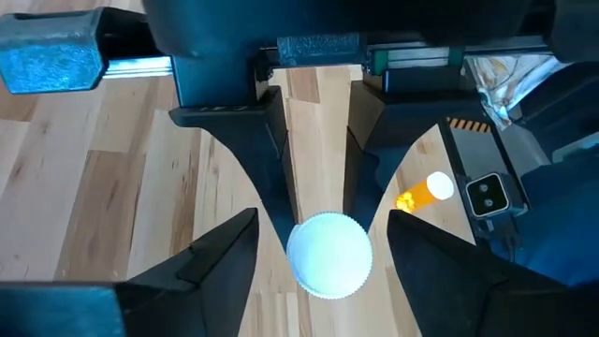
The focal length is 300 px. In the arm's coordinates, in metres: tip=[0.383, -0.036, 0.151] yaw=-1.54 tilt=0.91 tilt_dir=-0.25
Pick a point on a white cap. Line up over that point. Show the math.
White cap: pixel (328, 253)
Spot straight below the gripper: (244, 290)
Offset right in the picture ≈ -0.004 m
Offset up in the picture ≈ -0.013 m (measured parallel to the ground, though from here the point appears above the landing spot)
Picture right, in the arm's axes = (cos(yaw), sin(yaw)) = (cos(-1.54), sin(-1.54)) = (0.031, -1.000)
Picture up, in the arm's axes = (-sin(yaw), cos(yaw)) = (1.000, 0.031)
Move = offset right × picture right + offset up × picture up = -0.004 × (0.031, -1.000) + (-0.013) × (1.000, 0.031) = (-0.013, 0.004) m
New position = tip + move = (0.383, -0.036) + (-0.013, 0.004) = (0.370, -0.032) m
Length of the move = √((-0.013)² + 0.004²) = 0.014 m
Lined up before moving (within 0.02 m)? 0.014 < 0.02, so yes
